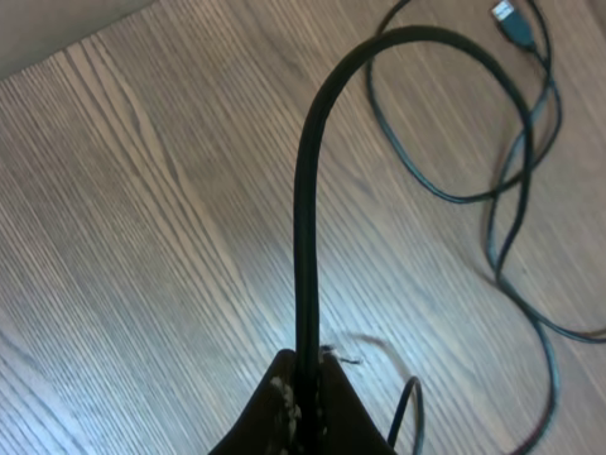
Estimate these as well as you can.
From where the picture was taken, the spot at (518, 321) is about 34.1 cm away.
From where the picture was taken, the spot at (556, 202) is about 34.5 cm away.
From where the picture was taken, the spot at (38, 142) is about 30.8 cm away.
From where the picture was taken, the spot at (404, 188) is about 33.3 cm away.
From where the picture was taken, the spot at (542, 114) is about 34.5 cm away.
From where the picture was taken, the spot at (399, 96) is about 33.4 cm away.
